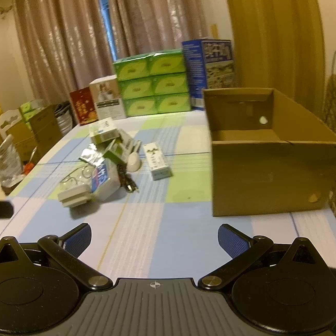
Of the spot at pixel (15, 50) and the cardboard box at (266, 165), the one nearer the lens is the cardboard box at (266, 165).
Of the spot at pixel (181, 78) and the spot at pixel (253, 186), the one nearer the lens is the spot at pixel (253, 186).
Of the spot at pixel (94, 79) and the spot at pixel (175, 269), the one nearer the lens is the spot at pixel (175, 269).
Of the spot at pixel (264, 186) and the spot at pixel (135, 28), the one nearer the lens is the spot at pixel (264, 186).
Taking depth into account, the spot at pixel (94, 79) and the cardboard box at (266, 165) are 173.0 cm apart.
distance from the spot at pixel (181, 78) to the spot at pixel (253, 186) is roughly 53.5 cm
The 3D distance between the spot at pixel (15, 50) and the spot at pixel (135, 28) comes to 135.0 cm.
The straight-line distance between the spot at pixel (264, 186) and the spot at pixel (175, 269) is 16.5 cm.
